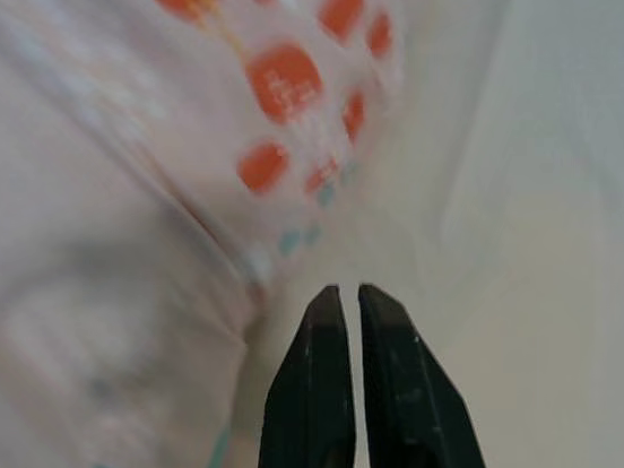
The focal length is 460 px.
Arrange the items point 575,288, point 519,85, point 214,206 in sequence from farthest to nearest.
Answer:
point 519,85 > point 575,288 > point 214,206

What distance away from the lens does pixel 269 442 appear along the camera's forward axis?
68mm

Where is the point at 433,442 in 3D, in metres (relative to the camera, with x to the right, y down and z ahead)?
(0.018, 0.030, 0.066)

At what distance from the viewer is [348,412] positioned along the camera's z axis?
7.0cm

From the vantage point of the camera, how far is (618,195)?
294 mm

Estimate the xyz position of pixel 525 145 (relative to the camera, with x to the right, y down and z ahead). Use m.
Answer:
(0.144, -0.060, 0.314)

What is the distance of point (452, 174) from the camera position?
30.9cm

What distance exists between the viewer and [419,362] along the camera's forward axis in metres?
0.08

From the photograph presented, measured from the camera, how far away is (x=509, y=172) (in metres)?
0.31

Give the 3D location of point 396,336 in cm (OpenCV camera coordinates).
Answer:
(1.5, 1.8, 8.3)

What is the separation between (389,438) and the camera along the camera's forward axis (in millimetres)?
70

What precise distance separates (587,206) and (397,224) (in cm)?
12.0

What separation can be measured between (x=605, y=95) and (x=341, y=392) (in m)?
0.34

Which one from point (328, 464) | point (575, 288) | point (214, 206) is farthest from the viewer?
point (575, 288)

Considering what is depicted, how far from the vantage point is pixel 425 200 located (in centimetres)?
30.3

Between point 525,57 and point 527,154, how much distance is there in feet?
0.27

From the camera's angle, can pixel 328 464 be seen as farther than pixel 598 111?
No

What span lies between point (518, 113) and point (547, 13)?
0.10 m

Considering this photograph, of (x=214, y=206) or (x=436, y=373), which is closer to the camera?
(x=436, y=373)

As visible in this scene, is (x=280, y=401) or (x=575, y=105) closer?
(x=280, y=401)

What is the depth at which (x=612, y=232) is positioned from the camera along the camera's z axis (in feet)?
0.93

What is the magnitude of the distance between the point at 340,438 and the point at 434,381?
0.02 m

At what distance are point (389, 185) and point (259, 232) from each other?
0.13 metres
